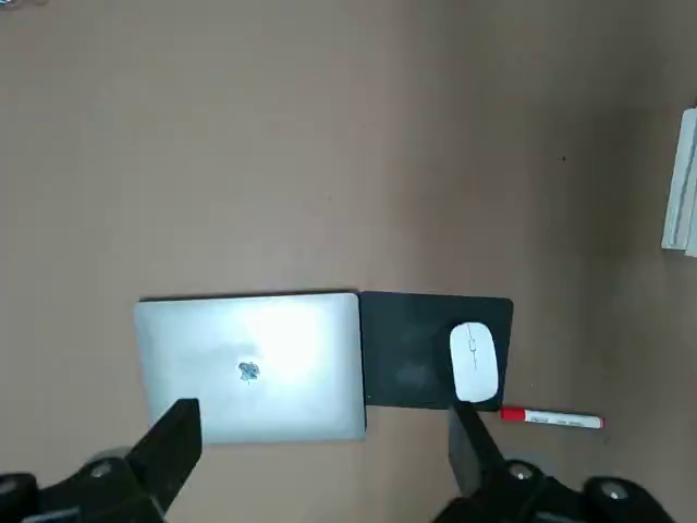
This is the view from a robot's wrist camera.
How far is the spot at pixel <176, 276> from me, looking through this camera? About 56.8 centimetres.
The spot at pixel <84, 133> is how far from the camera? 54.0 centimetres or so.
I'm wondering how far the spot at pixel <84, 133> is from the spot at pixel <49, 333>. That's roughly 28.1 centimetres.
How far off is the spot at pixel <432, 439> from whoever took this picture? Roughly 59.8 centimetres.
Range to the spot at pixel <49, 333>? Maybe 58.6 centimetres.
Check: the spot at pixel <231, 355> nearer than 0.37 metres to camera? no
